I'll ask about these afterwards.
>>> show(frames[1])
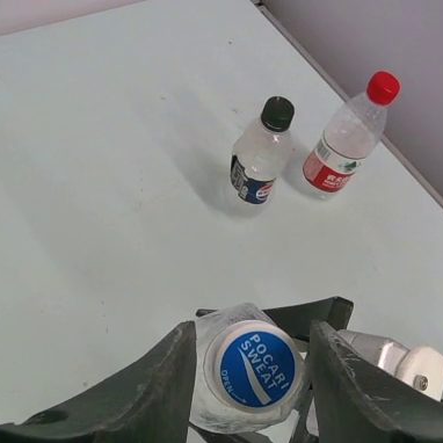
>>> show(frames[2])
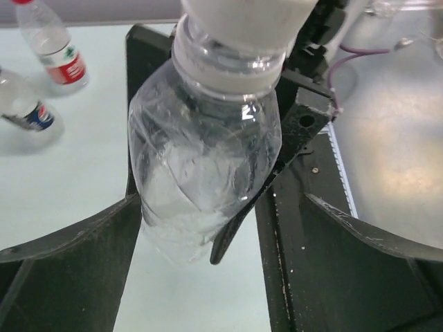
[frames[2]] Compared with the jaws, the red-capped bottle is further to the left in the image.
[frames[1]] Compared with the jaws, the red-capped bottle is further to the right in the image.
